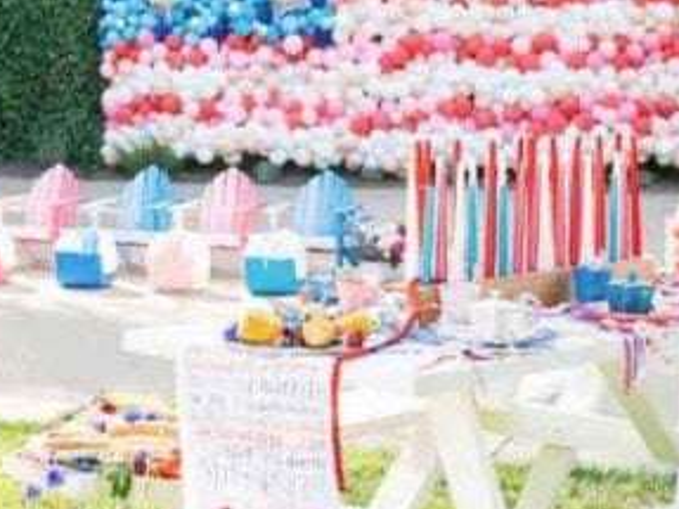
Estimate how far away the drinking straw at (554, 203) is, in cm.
504.3
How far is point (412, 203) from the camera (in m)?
4.898
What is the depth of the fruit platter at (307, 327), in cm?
433.6
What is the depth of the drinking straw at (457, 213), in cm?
486.7
